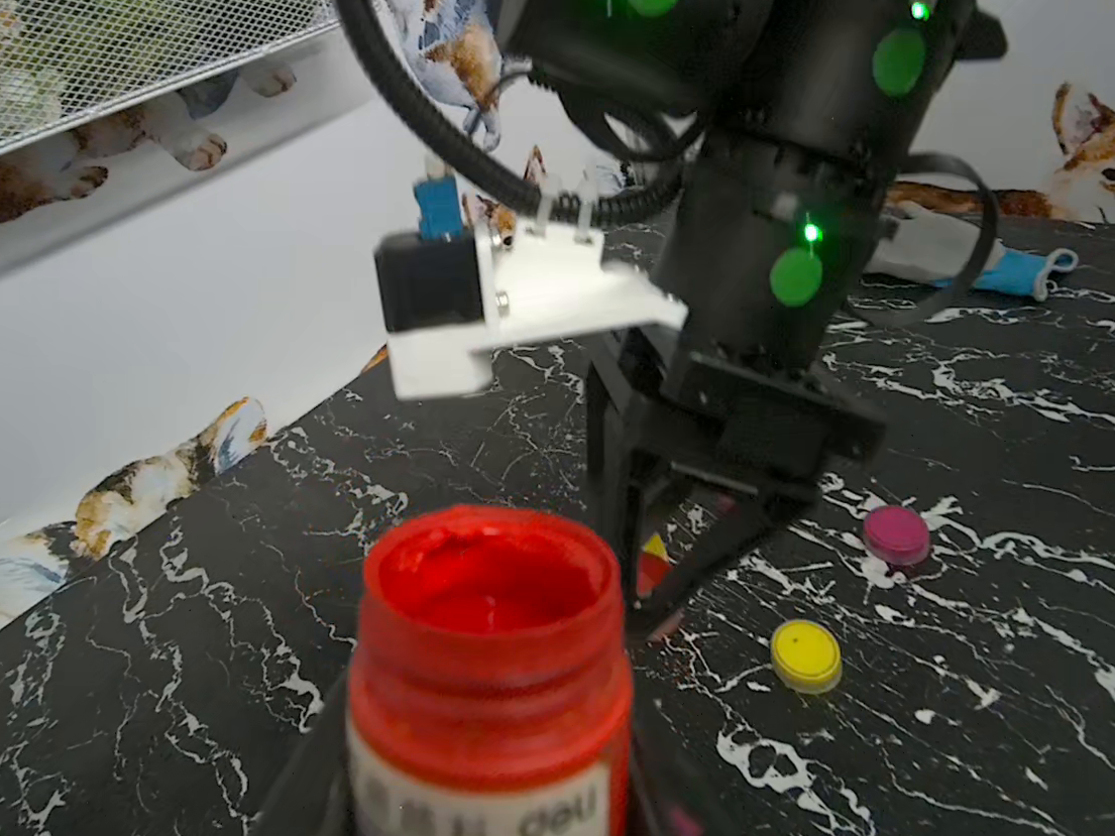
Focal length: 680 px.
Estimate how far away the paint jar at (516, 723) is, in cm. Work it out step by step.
Actual size ≈ 2.8 cm
Opposite edges: (349, 723), (629, 723)
Apparent size = 629 - 349 = 280 px
Distance = focal length × actual size / apparent size = 680 × 2.8 / 280 = 6.8 cm
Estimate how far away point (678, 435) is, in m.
0.184
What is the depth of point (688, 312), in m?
0.196
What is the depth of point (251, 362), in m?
0.711
